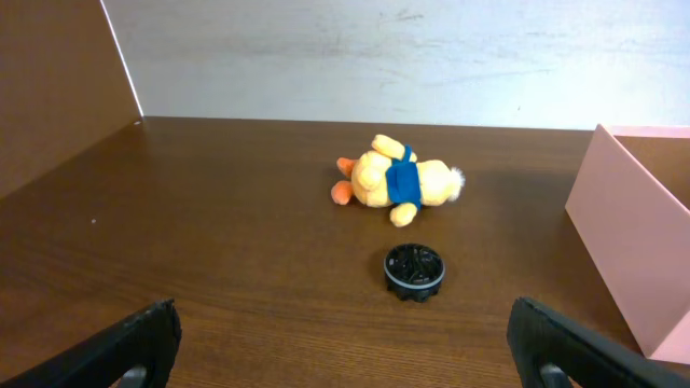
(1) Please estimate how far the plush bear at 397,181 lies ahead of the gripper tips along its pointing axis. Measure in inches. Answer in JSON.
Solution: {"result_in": 10.6}
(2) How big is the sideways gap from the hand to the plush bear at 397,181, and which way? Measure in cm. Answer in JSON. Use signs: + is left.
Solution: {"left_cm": -5.4}
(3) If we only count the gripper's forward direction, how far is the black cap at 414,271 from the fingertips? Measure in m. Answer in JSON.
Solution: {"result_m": 0.170}
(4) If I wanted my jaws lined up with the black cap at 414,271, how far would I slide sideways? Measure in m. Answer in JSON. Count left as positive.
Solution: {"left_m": -0.058}
